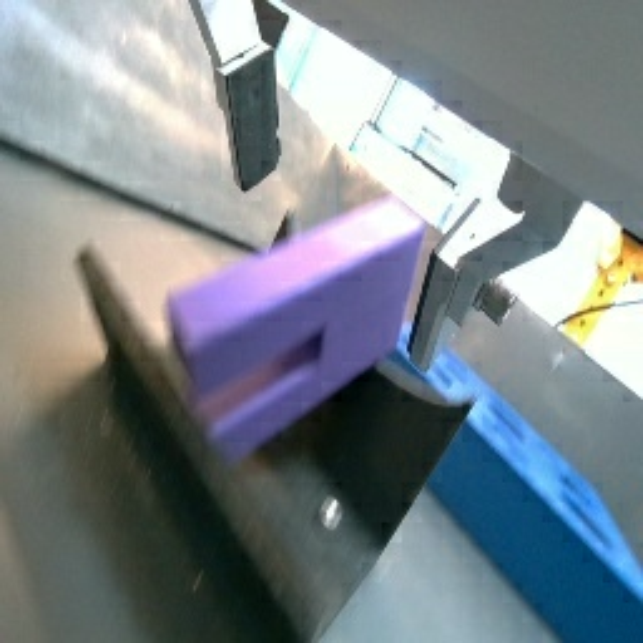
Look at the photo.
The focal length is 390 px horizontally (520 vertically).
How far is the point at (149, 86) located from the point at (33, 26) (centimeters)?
Approximately 9.1 cm.

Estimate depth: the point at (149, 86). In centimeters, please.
Looks like 34.0 cm.

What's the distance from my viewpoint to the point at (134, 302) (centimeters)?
About 21.3 cm.

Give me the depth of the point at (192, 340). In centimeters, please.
It's about 10.8 cm away.

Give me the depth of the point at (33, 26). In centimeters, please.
Looks like 26.0 cm.

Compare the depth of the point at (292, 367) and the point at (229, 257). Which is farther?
It's the point at (229, 257).

